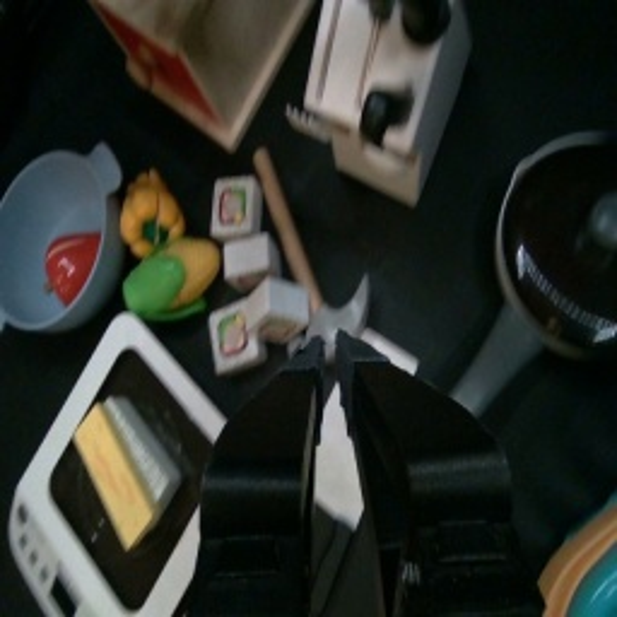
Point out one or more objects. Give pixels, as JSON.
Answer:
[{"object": "black pan", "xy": [567, 242]}, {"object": "blue bowl", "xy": [63, 230]}]

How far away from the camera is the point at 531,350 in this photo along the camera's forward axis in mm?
280
